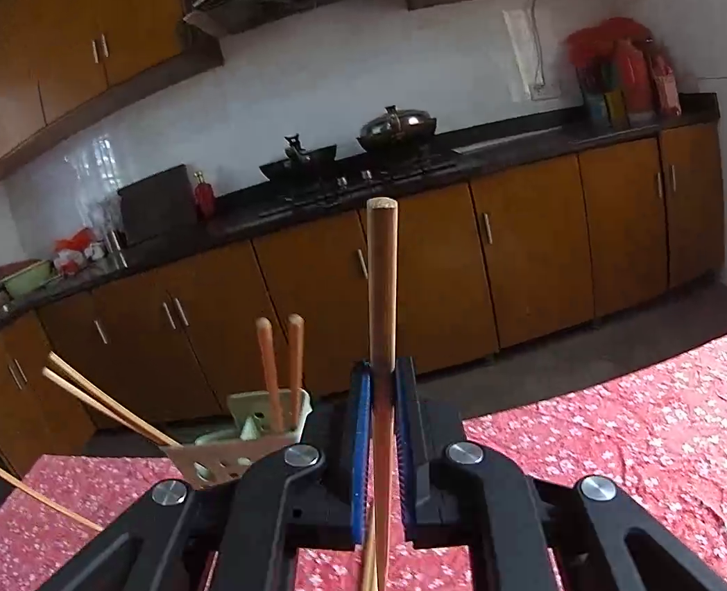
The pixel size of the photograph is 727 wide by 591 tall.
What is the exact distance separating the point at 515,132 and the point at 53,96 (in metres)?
2.173

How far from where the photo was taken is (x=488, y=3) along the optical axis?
5.270ft

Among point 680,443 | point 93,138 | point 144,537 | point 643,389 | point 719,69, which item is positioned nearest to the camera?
point 144,537

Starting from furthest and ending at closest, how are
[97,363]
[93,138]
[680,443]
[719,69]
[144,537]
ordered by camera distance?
1. [93,138]
2. [97,363]
3. [719,69]
4. [680,443]
5. [144,537]

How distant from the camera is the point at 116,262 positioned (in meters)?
1.640

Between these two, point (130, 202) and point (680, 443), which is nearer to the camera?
point (680, 443)

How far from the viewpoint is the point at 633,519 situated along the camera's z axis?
51 millimetres

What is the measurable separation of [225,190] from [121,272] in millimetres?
677

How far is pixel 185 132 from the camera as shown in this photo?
1.842m

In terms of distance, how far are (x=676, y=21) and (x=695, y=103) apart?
0.393 m

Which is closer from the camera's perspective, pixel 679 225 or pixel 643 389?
pixel 643 389

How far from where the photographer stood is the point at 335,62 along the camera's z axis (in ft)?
5.675

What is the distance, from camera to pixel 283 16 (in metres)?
1.635

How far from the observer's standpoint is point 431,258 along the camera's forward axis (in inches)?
57.62

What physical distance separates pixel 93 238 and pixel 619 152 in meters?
2.484

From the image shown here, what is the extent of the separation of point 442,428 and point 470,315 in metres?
1.507

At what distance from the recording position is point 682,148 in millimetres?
1274

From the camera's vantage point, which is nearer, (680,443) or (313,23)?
(680,443)

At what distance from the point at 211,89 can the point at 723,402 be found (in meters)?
2.124

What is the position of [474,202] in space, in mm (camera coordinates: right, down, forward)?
(372, -312, 1388)

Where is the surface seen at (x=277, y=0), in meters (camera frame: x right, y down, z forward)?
(-0.363, -1.180, 1.408)

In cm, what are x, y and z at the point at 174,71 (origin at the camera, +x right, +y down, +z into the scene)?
(-84.5, -95.9, 156.2)

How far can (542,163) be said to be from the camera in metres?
1.331
